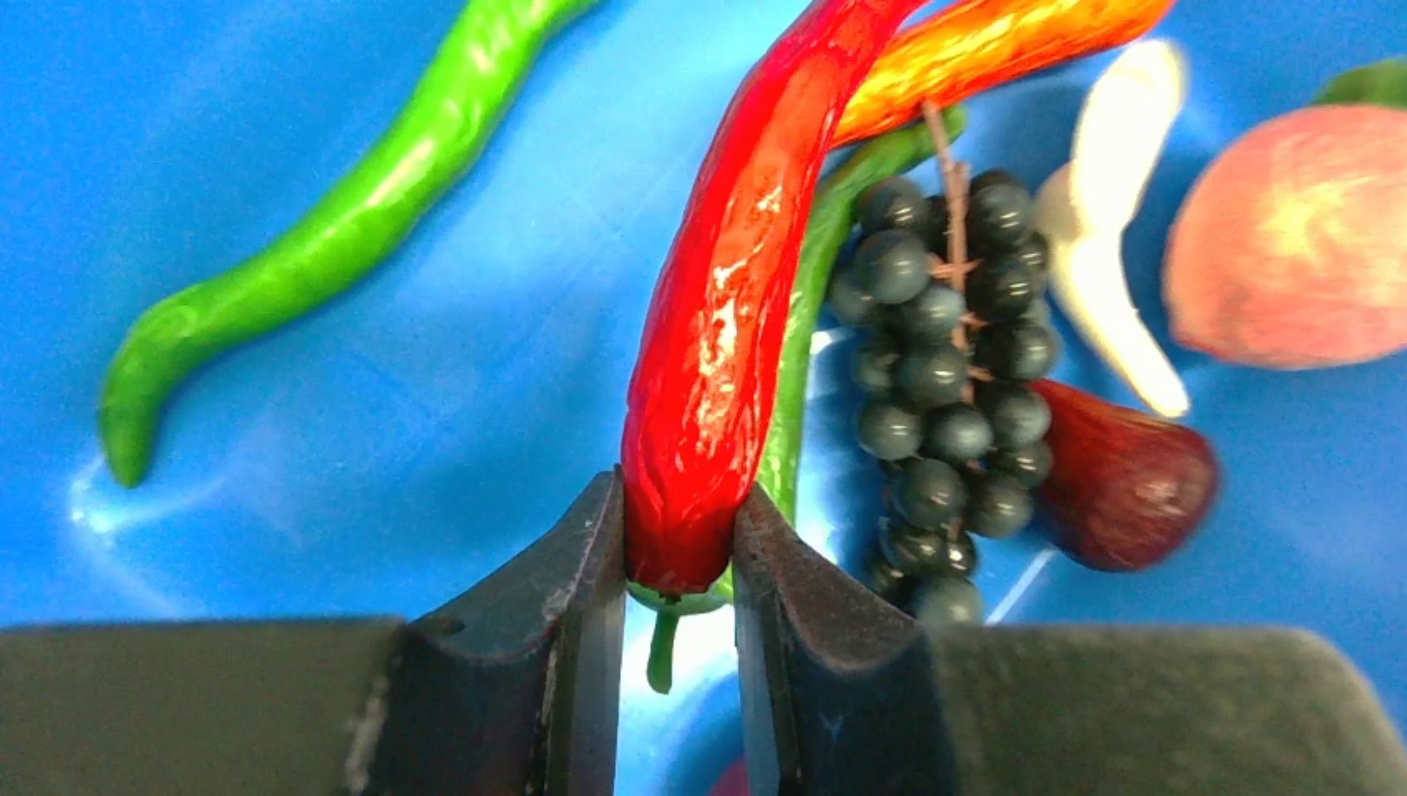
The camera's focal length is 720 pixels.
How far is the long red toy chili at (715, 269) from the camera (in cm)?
12.6
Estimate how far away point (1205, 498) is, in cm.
19.1
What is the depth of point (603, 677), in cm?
10.5
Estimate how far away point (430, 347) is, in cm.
20.0
